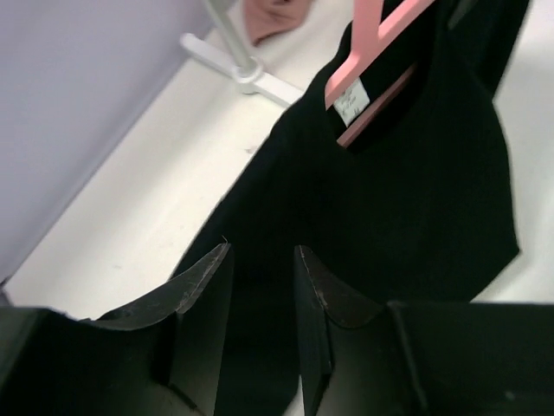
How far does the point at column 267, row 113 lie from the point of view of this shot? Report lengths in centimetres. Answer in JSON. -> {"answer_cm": 55.3}
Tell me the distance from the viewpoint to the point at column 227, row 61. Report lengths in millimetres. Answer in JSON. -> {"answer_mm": 595}
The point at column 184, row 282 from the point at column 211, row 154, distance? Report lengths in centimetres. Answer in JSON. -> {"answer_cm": 48.9}
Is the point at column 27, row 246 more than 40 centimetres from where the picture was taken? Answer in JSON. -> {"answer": true}
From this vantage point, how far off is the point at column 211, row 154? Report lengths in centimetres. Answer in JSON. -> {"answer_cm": 56.5}
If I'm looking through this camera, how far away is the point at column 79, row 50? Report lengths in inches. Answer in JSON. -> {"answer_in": 21.3}
